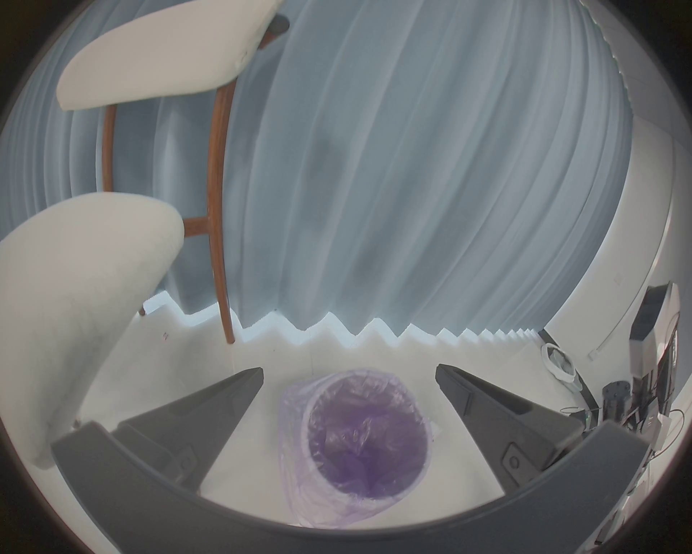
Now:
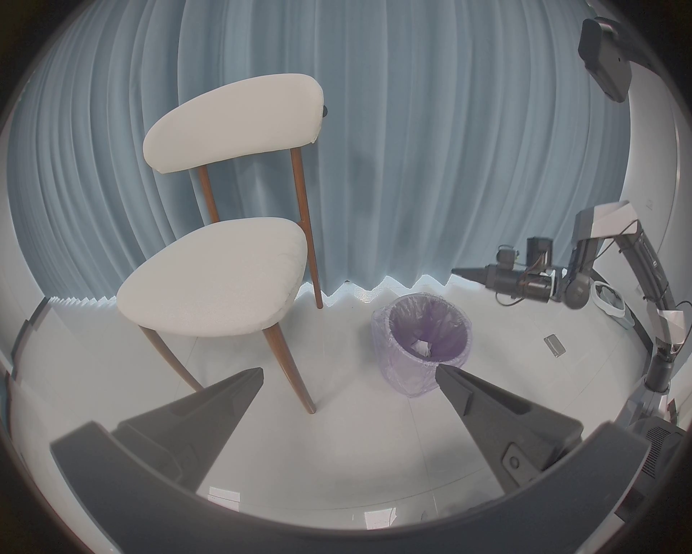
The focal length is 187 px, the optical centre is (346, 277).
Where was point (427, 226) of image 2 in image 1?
[396, 263]
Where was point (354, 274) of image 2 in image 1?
[286, 304]
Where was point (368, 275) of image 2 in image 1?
[303, 311]
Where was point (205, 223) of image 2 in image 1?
[95, 189]
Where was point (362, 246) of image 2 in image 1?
[301, 272]
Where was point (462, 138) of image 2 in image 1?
[468, 164]
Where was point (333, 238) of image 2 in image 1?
[261, 252]
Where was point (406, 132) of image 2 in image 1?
[404, 130]
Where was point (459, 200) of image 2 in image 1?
[442, 240]
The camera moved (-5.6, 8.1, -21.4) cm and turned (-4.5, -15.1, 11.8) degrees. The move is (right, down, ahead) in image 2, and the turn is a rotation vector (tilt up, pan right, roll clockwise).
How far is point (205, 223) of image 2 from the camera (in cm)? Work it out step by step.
Match in image 1: (95, 189)
Lens distortion: too large to triangulate
Estimated depth ≈ 52.8 cm
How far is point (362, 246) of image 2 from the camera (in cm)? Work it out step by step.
Match in image 1: (301, 272)
Lens distortion: small
With the camera's turn undone = (301, 272) rotated by (4.5, 15.1, -11.8) degrees = (349, 262)
Shift in y = 262 - 246 = 16 px
Pixels from centre = 262 - 277 = -15 px
Depth = (focal length * move down - pixels from centre * move ahead) / shift = (187 * 8.1 - (-15) * (-21.4)) / 16 = (1514.7 - 321) / 16 = 1193.7 / 16 = 74.6 cm
